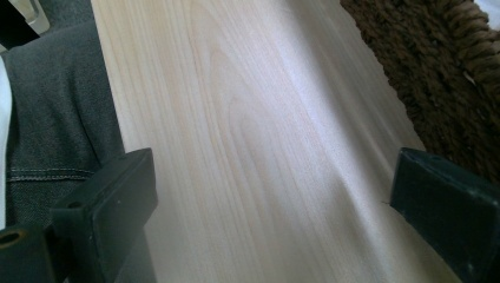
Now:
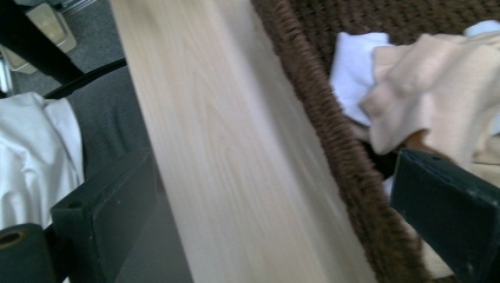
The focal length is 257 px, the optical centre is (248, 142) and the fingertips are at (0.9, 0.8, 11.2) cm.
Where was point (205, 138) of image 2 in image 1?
[206, 98]
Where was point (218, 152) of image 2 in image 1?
[227, 121]
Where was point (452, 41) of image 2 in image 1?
out of view
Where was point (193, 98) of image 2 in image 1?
[190, 38]
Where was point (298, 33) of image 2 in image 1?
out of view
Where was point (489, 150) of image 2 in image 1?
out of view
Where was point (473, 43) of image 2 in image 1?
out of view
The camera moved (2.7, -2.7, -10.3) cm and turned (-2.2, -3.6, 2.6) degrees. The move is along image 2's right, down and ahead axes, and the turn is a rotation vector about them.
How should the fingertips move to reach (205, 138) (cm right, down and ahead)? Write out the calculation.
Match in image 1: (206, 98)
Lens distortion: small
Without the rotation = (206, 98) rotated by (2.2, 3.6, -2.6) degrees = (220, 90)
Parallax in y = 90 - 138 = -48 px
Pixels from centre = 90 - 142 = -52 px
Depth = (focal length * move down - pixels from centre * move ahead) / parallax = (257 * (-2.7) - (-52) * (-10.3)) / (-48) = (-693.9 - 535.6) / (-48) = -1229.5 / (-48) = 25.6 cm
Right of the camera = (x - centre x) * depth / focal length = (205 - 248) * 25.6 / 257 = -4.3 cm
Down from the camera = (y - centre y) * depth / focal length = (138 - 142) * 25.6 / 257 = -0.4 cm
Offset = (right, down, depth) - fingertips = (-4.3, -0.4, 25.6) - (0.9, 0.8, 11.2) = (-5.2, -1.2, 14.4) cm
Would closing now pinch that exact spot? no
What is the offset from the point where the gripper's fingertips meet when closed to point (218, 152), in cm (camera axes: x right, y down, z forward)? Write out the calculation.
Match in image 1: (227, 121)
Lens distortion: small
Without the rotation = (227, 121) rotated by (2.2, 3.6, -2.6) degrees = (242, 112)
Parallax in y = 112 - 152 = -40 px
Pixels from centre = 112 - 142 = -30 px
Depth = (focal length * move down - pixels from centre * move ahead) / parallax = (257 * (-2.7) - (-30) * (-10.3)) / (-40) = (-693.9 - 309) / (-40) = -1002.9 / (-40) = 25.1 cm
Right of the camera = (x - centre x) * depth / focal length = (218 - 248) * 25.1 / 257 = -2.9 cm
Down from the camera = (y - centre y) * depth / focal length = (152 - 142) * 25.1 / 257 = 1.0 cm
Offset = (right, down, depth) - fingertips = (-2.9, 1.0, 25.1) - (0.9, 0.8, 11.2) = (-3.8, 0.2, 13.9) cm
Would closing now pinch that exact spot? no
